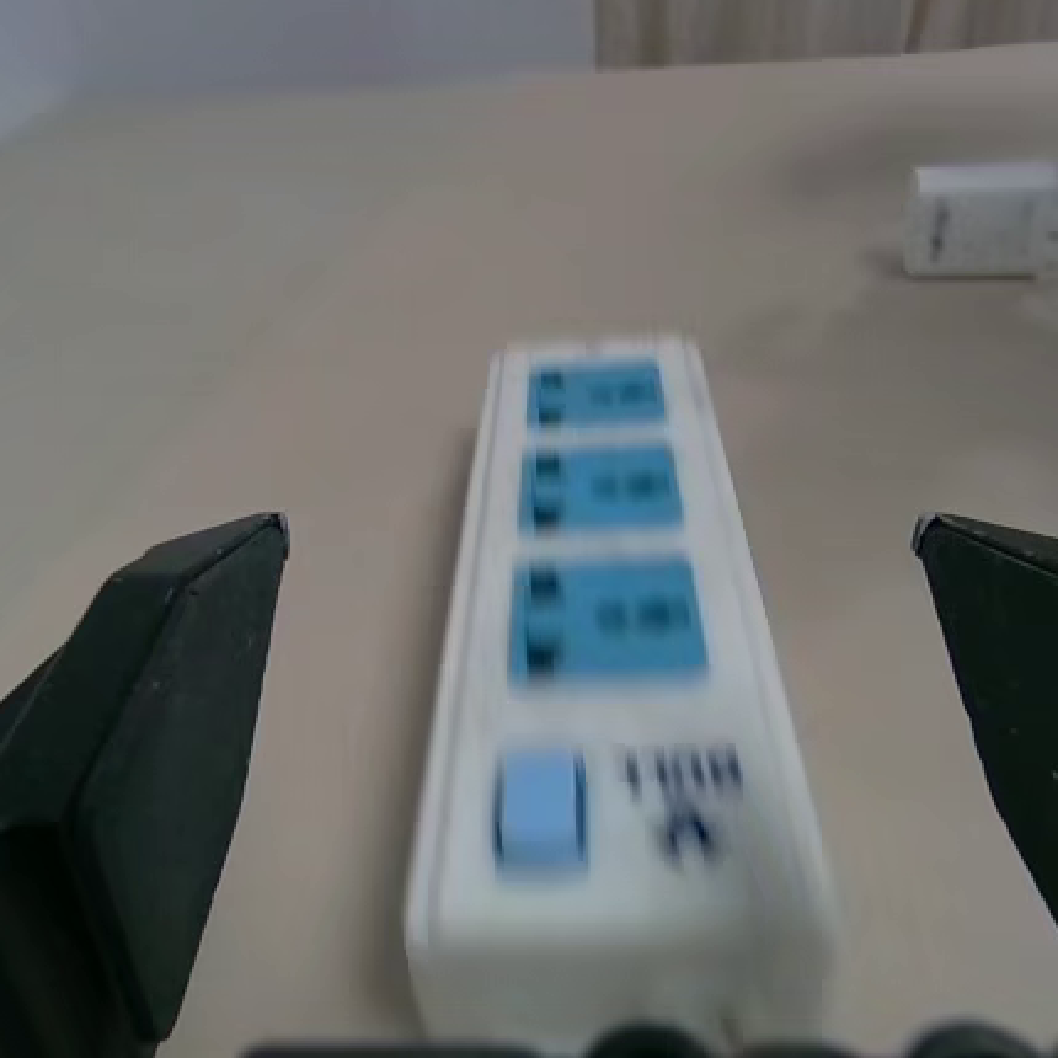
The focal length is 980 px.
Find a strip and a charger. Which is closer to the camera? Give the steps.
Strip: pixel (618, 675), depth ≈ 14.6 cm
Charger: pixel (987, 217), depth ≈ 31.7 cm
Compare the depths: 14.6 < 31.7
Closer: strip
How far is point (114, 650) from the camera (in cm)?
6.9
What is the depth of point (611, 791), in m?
0.129
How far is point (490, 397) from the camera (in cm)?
22.4
